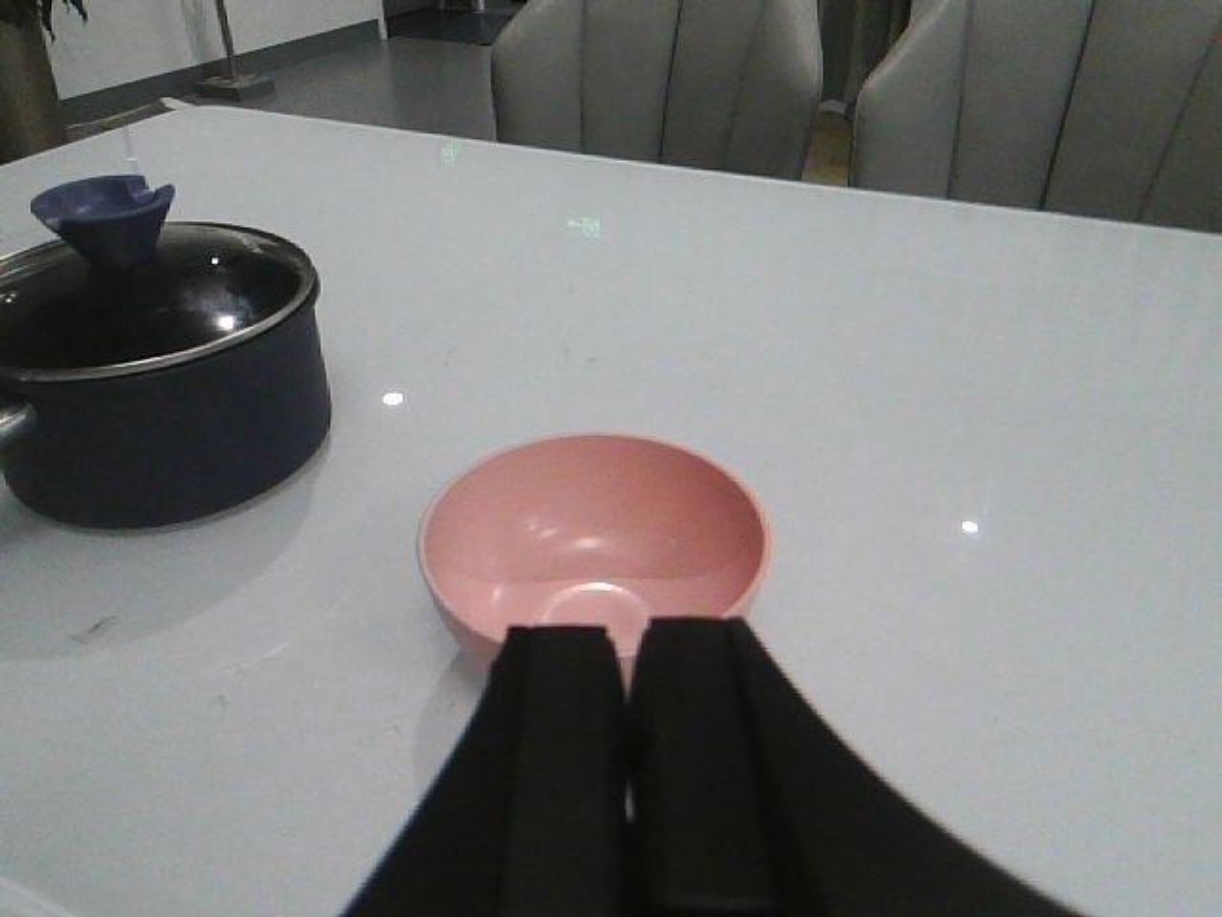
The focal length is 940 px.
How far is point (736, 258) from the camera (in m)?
0.739
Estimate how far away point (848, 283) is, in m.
0.701
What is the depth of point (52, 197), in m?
0.441
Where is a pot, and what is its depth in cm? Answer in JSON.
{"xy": [163, 381], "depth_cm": 40.7}
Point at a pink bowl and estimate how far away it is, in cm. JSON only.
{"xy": [617, 533], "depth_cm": 42.3}
